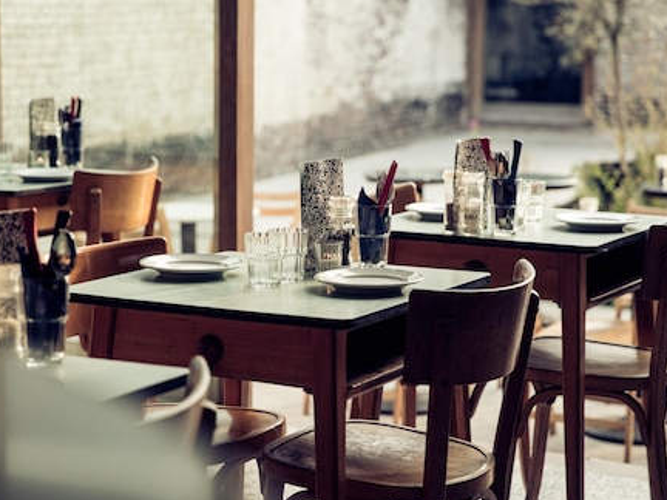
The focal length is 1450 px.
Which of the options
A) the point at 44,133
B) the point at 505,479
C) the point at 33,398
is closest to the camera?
the point at 33,398

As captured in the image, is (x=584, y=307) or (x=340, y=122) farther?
(x=340, y=122)

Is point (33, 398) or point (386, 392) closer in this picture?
point (33, 398)

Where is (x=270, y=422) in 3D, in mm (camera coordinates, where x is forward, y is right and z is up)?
(3236, -139, -383)

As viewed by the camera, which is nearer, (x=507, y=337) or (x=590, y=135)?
(x=507, y=337)

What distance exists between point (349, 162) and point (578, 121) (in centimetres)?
337

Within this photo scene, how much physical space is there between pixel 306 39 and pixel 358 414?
990 cm

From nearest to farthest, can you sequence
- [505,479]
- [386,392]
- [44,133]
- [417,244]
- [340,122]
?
[505,479] → [417,244] → [44,133] → [386,392] → [340,122]

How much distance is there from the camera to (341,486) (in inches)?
110

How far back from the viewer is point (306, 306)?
2.85 meters

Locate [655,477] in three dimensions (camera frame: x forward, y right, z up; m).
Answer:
(3.69, 0.82, -0.58)

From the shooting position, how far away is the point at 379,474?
2.87 m

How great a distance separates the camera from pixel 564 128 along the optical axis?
55.5 feet

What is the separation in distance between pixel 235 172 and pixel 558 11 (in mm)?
12198

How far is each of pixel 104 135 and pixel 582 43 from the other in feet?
30.9

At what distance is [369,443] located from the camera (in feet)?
10.2

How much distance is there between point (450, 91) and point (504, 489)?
47.1ft

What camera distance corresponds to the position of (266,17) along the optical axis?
12.7 m

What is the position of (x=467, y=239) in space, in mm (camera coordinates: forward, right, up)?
(3826, 352, 26)

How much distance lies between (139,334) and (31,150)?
277cm

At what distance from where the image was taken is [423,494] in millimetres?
2765

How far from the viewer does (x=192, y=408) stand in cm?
175

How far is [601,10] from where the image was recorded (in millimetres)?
12600
